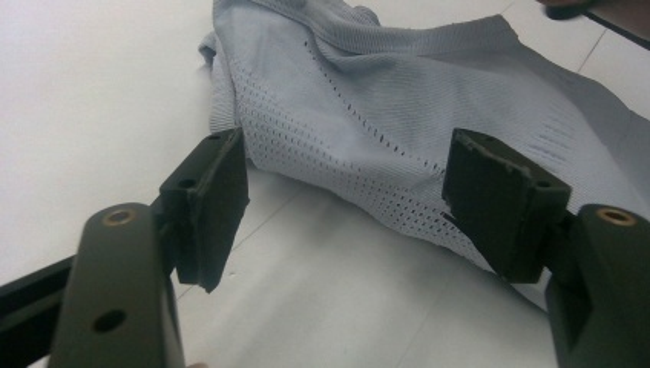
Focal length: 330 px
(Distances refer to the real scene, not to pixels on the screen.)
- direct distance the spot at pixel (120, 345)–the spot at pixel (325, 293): 12.6 centimetres.
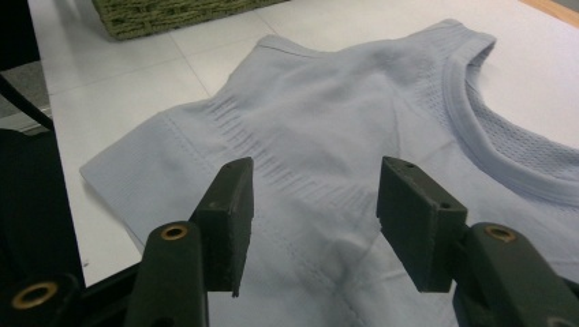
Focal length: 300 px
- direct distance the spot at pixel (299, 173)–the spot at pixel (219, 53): 15.3 centimetres.
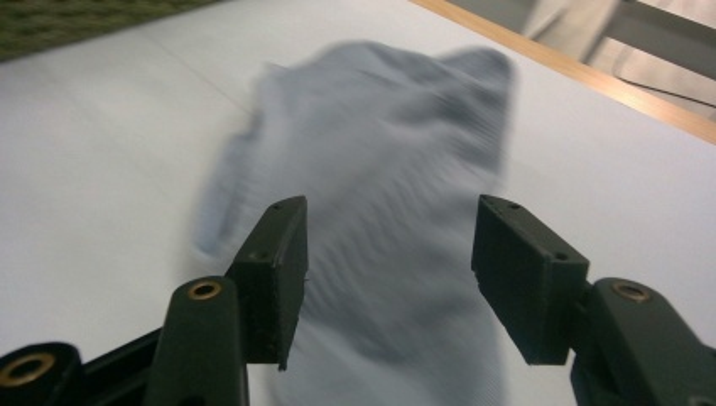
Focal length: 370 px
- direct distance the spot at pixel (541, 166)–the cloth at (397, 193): 13.9 centimetres.
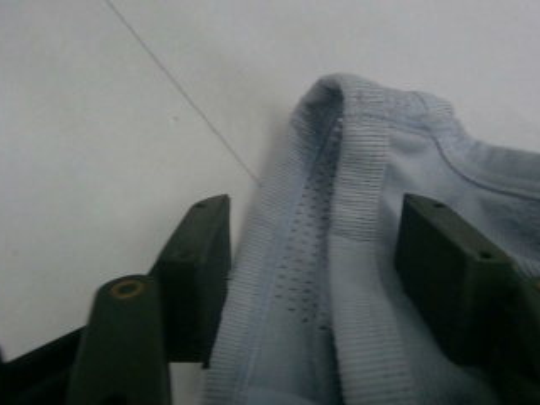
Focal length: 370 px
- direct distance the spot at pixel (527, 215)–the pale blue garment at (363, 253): 4.5 centimetres.
